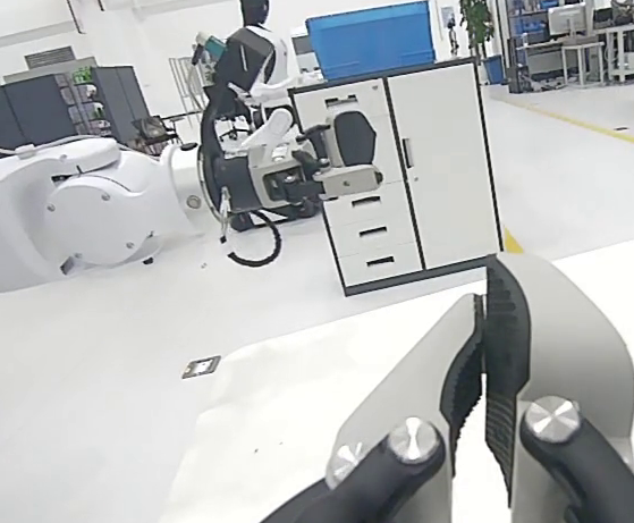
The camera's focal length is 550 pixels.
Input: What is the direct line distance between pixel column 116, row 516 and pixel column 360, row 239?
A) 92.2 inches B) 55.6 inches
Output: B
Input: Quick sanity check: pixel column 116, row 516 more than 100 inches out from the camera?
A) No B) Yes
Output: A
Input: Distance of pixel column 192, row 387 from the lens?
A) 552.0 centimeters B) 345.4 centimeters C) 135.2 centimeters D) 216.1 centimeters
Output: D
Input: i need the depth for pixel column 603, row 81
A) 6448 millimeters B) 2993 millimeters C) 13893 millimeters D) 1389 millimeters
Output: A
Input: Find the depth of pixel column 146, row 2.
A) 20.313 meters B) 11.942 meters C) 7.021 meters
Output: C
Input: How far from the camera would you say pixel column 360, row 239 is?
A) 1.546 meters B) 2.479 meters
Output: B
